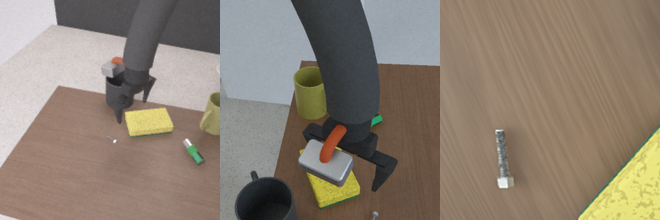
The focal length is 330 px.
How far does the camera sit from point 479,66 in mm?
172

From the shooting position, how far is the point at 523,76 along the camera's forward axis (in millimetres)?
168

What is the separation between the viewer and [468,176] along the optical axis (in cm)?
17.9

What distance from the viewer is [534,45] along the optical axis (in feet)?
0.54

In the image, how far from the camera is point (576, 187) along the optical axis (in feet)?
0.55

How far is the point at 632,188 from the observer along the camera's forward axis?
135 mm

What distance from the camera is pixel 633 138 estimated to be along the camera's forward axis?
15.9 cm

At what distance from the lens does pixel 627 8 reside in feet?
0.51

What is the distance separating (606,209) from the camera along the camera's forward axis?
0.452 feet
